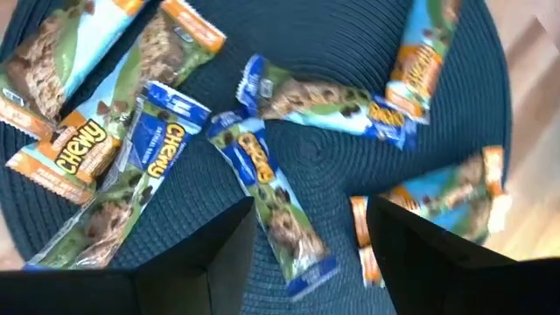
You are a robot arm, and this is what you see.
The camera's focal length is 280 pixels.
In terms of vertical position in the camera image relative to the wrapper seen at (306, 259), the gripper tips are further up.
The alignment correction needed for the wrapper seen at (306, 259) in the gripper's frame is 0.004 metres to the right and 0.083 metres down.
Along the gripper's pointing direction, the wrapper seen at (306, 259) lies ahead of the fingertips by 0.067 metres.
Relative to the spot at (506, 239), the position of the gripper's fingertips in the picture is higher.
